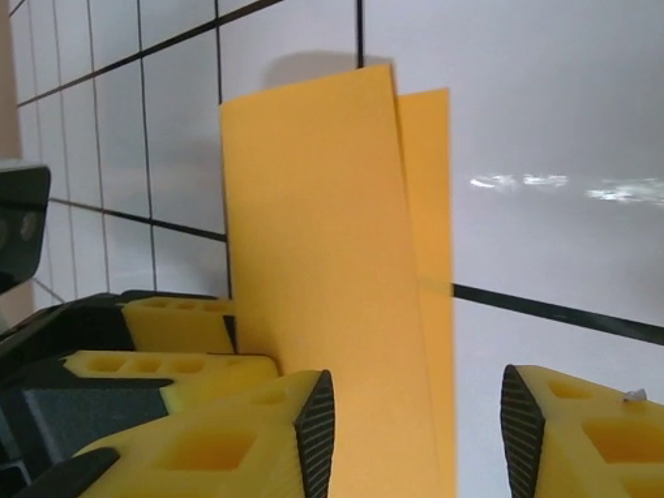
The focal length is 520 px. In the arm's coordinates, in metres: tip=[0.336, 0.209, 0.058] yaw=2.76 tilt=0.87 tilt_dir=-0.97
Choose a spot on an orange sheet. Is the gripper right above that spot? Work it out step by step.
Orange sheet: at (321, 231)
Where the gripper would land: (551, 338)
Offset right in the image: about -0.077 m
Offset up in the image: about 0.024 m
Image right, in the arm's axes = (cos(yaw), sin(yaw)) = (cos(2.76), sin(2.76)) = (-0.928, 0.372)
Image up, in the arm's axes = (-sin(yaw), cos(yaw)) = (-0.372, -0.928)
Move = offset right * image right + offset up * image up = -0.077 * (-0.928, 0.372) + 0.024 * (-0.372, -0.928) = (0.063, -0.051) m
Goal = tip + move = (0.336, 0.209) + (0.063, -0.051) = (0.399, 0.158) m
Length of the move = sqrt(0.063^2 + (-0.051)^2) = 0.081 m
Lined up (within 0.02 m)? 0.081 >= 0.02, so no
